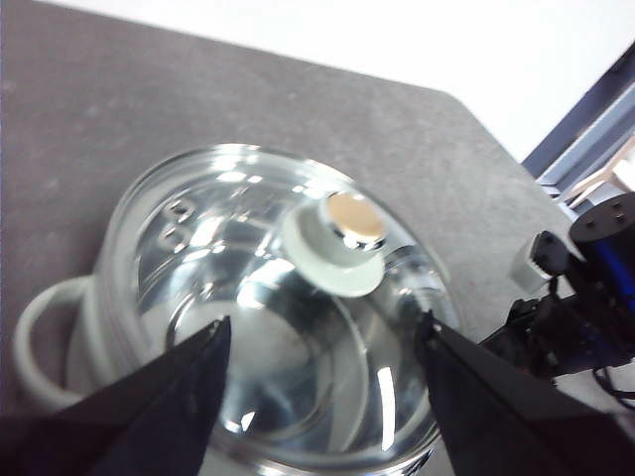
range pixel (322, 436) to pixel (193, 379) (inches):
10.6
Euclidean pixel (455, 354)–pixel (459, 416) (inches):
0.6
pixel (545, 109) z-depth (inches):
49.8
estimated depth of pixel (193, 379) (inches):
4.0
pixel (455, 354) z-depth (inches):
4.1
farther target (pixel (392, 21), pixel (322, 436)):
pixel (392, 21)
